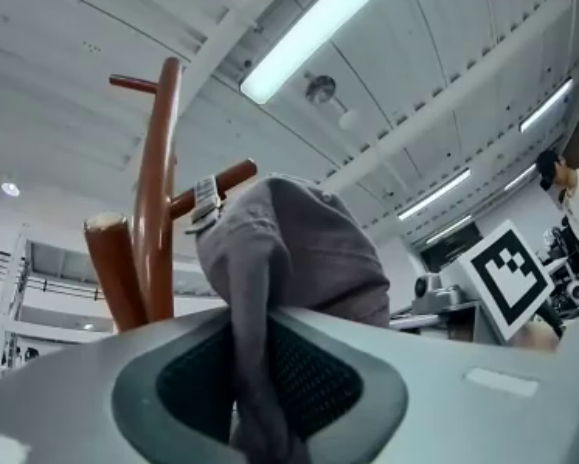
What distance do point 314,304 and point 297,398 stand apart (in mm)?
47

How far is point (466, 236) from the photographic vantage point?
5318mm

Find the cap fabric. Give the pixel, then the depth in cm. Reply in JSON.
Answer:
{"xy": [275, 297], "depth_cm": 10.9}

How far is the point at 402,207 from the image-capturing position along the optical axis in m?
3.95

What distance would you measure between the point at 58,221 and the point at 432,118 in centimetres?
436.9

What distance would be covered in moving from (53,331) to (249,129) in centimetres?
186.8

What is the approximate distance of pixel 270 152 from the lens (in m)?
2.14

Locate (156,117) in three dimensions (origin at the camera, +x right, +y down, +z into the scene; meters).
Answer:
(-0.145, -0.124, 0.209)

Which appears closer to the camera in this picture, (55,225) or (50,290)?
(55,225)

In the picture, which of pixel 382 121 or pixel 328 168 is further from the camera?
pixel 328 168

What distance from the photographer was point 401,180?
2932 mm

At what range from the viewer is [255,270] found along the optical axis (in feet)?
0.33

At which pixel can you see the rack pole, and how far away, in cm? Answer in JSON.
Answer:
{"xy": [160, 199], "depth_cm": 16.5}

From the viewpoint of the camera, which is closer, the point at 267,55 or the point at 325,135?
the point at 267,55

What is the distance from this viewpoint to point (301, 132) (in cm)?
200.8

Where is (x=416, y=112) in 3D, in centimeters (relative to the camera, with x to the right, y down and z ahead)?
(137.4, -118.7, 215.2)

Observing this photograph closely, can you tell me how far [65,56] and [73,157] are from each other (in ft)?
3.04

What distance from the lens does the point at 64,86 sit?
3.075 feet

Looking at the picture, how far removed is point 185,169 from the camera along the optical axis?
6.589 ft
